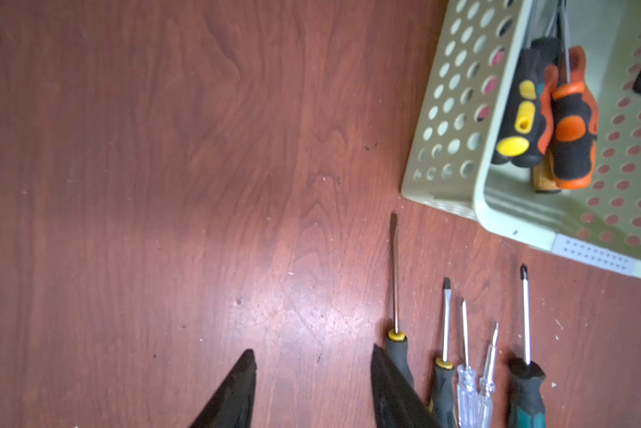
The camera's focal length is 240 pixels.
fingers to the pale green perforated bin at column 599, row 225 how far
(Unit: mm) Estimated at 296 mm.
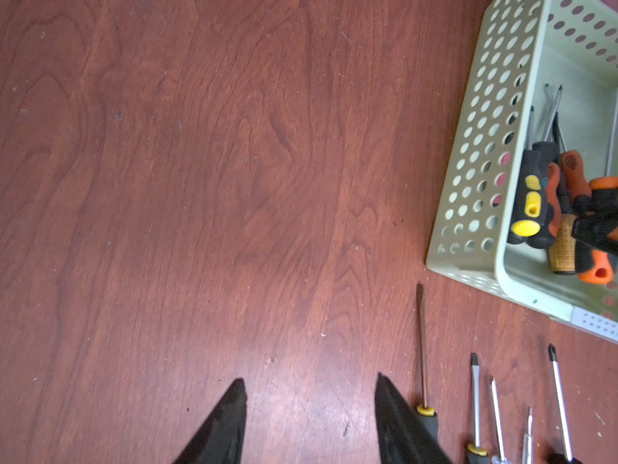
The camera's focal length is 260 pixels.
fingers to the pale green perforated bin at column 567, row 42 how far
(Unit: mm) Estimated at 413 mm.
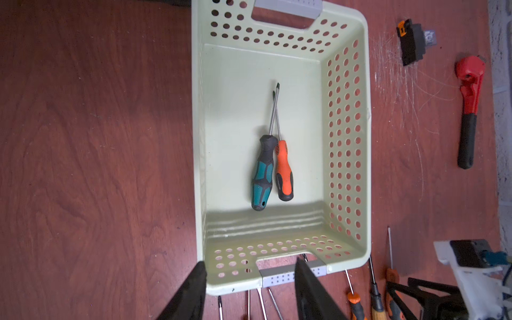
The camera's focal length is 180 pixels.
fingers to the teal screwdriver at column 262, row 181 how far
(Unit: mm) Estimated at 151 mm.
